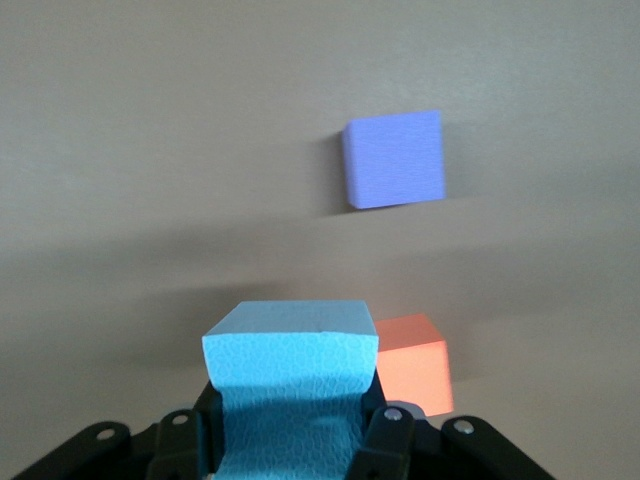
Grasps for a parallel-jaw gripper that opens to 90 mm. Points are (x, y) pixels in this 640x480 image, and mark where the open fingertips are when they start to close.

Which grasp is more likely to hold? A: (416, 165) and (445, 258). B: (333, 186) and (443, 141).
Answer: B

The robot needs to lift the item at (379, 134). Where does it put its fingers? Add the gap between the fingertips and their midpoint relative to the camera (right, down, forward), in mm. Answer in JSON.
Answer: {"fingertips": [[332, 168], [443, 155]], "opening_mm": 81, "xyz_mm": [48, -58, 280]}

